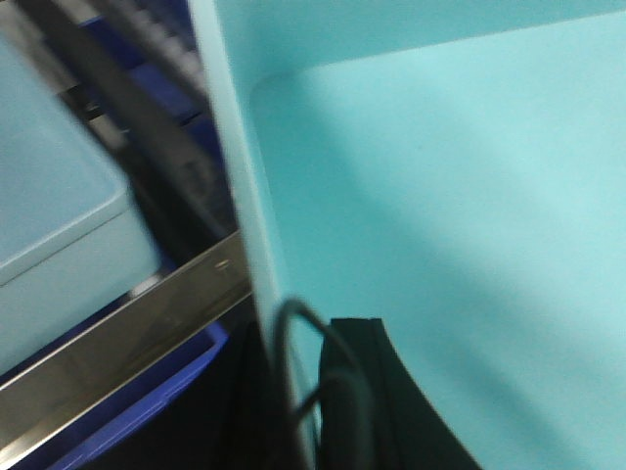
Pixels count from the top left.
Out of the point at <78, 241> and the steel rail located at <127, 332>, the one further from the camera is the steel rail located at <127, 332>.
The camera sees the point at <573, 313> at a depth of 0.174 metres.
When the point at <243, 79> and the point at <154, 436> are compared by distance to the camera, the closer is the point at <154, 436>.
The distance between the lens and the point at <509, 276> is 0.176 metres.
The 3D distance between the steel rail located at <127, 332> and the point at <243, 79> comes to 0.213 metres.
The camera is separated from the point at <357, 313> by 0.166 metres.
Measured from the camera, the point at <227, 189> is 0.369 metres away.
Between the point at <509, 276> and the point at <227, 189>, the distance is 0.238 metres.
